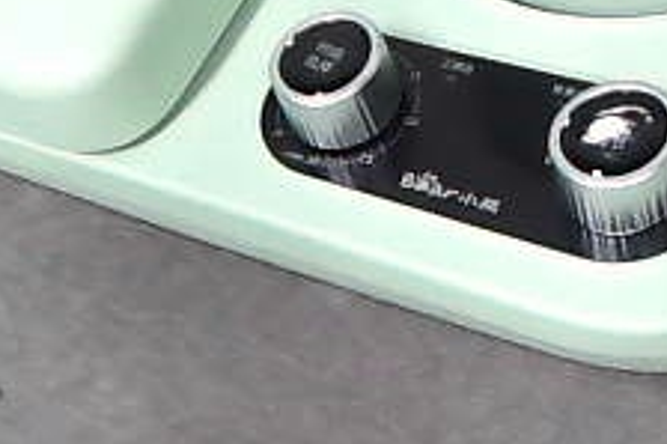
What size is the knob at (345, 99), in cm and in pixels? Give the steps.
Actual size ≈ 3.7 cm
Opposite edges: (307, 22), (367, 142)
Apparent size = √((367 − 307)² + (142 − 22)²) = 134 px
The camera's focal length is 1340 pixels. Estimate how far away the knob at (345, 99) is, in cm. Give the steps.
Depth = focal length × actual size ÷ apparent size = 1340 × 3.7 ÷ 134 = 37.0 cm
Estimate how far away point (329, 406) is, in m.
0.400
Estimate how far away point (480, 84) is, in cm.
36.6
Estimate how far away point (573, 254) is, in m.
0.335
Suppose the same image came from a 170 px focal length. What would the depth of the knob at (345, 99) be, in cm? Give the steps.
Depth = focal length × actual size ÷ apparent size = 170 × 3.7 ÷ 134 = 4.7 cm
